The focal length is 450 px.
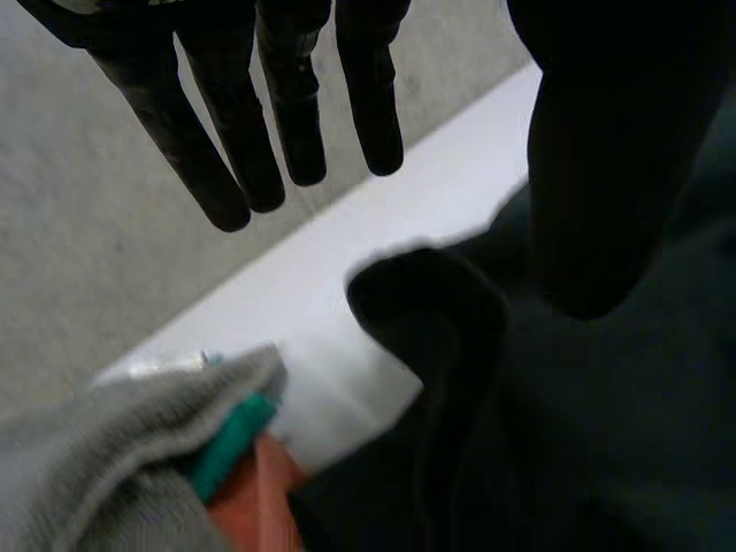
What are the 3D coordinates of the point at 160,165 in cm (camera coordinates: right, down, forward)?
(-22.5, -12.4, 48.5)

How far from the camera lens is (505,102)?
63.9 centimetres

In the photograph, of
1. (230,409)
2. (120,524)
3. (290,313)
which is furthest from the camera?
(290,313)

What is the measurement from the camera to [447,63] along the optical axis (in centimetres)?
64.1

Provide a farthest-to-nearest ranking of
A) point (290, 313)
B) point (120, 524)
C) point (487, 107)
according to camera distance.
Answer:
point (487, 107), point (290, 313), point (120, 524)

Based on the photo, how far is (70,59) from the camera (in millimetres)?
427

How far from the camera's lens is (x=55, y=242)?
1.483ft

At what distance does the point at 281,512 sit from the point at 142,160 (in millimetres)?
420

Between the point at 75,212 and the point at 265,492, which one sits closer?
the point at 265,492

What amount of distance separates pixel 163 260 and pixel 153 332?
0.085 m

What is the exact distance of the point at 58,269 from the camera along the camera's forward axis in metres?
0.458

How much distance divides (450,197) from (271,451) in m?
0.346

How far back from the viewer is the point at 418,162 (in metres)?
0.587

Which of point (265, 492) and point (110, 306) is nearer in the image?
point (265, 492)

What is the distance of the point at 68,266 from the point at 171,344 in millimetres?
131

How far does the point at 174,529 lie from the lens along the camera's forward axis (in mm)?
160

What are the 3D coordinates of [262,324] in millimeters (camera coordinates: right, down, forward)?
(-101, 43, 428)

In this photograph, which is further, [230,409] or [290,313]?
[290,313]

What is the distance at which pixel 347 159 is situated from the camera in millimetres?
595

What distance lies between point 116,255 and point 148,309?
0.070m

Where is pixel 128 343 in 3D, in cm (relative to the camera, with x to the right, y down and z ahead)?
(-27.2, 7.2, 50.6)

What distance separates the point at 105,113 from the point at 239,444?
39.6cm

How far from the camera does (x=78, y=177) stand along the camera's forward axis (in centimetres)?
45.0
